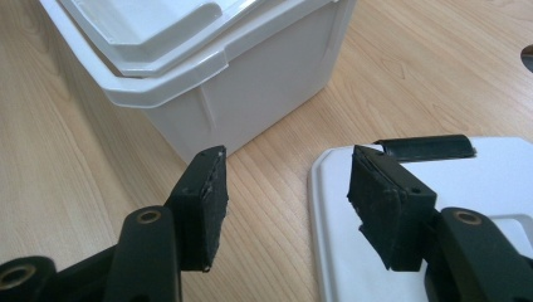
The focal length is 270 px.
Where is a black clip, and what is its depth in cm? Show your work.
Pixel: (429, 147)
Endpoints: (424, 137), (426, 160)
Size in the image = √((426 - 424)² + (160 - 137)²) = 23 px
Real size ≈ 1.9 cm
Distance from the camera = focal length × real size / size in the image = 270 × 1.9 / 23 = 22.3 cm
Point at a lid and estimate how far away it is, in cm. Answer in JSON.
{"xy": [478, 170], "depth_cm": 20.2}
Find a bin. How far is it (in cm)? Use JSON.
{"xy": [252, 82], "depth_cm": 16.8}
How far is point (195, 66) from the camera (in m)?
0.12
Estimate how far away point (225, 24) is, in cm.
11.9
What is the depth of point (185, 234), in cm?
7.5
